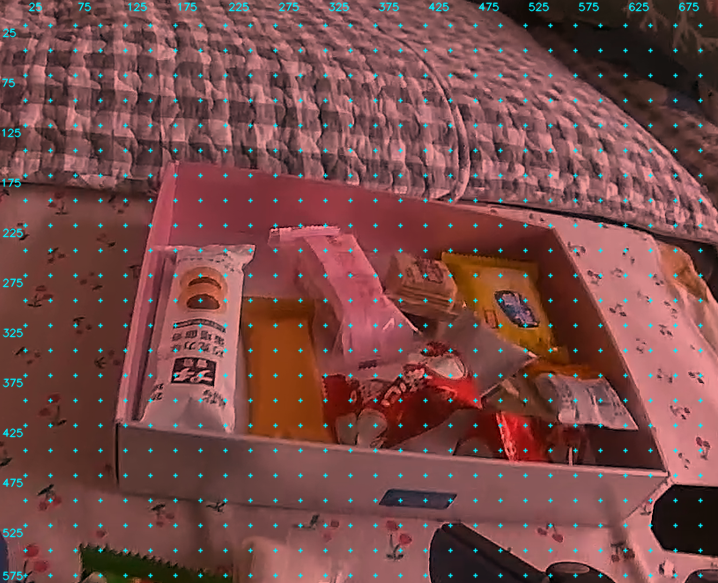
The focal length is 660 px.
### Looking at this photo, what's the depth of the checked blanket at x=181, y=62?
About 16.3 in.

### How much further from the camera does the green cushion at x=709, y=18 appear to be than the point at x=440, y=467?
About 17.0 in.

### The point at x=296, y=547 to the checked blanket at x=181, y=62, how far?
About 12.7 in.

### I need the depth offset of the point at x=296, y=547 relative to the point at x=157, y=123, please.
About -5.7 in.

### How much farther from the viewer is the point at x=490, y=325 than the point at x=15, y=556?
About 5.6 in.

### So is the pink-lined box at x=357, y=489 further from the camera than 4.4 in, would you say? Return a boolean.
True

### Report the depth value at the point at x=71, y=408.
About 10.6 in.

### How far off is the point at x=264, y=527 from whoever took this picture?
About 9.8 in.

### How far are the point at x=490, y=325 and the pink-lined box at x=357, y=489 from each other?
About 5.4 in.

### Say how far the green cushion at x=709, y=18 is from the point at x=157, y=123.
About 26.8 in.

